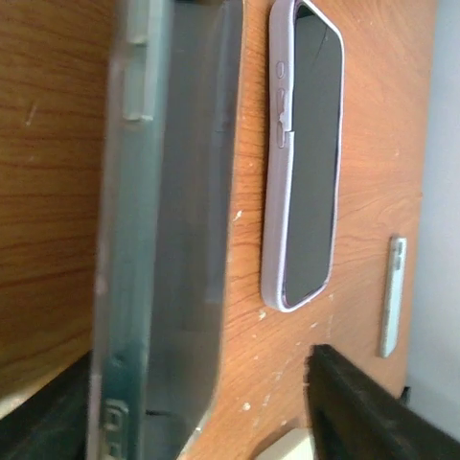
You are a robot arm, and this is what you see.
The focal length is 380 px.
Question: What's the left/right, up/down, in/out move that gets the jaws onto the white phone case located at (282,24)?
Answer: Right 30 mm, up 86 mm, forward 118 mm

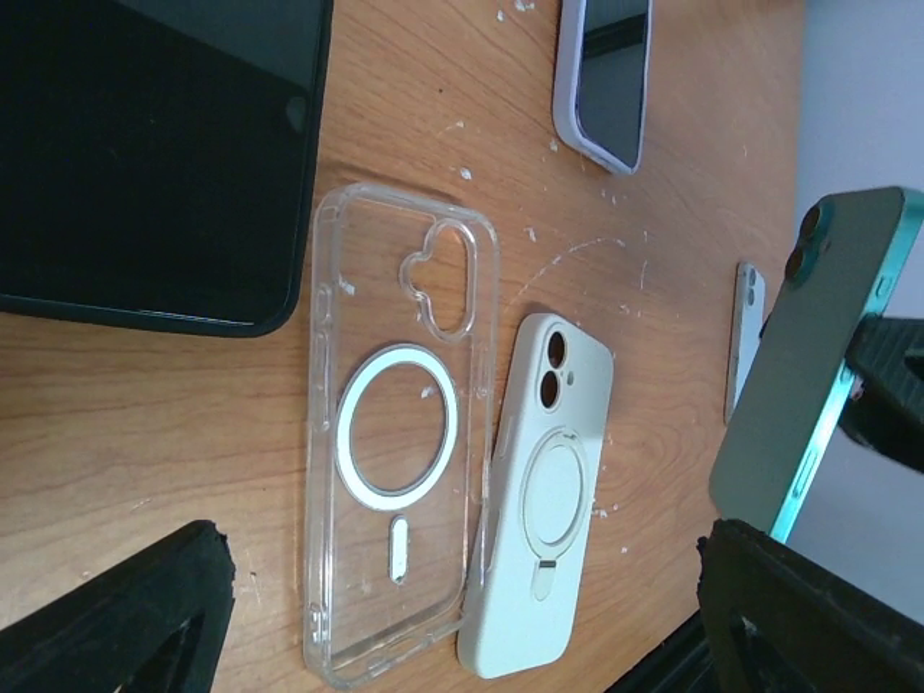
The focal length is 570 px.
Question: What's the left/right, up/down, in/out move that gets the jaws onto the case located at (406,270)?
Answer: Left 20 mm, up 15 mm, forward 113 mm

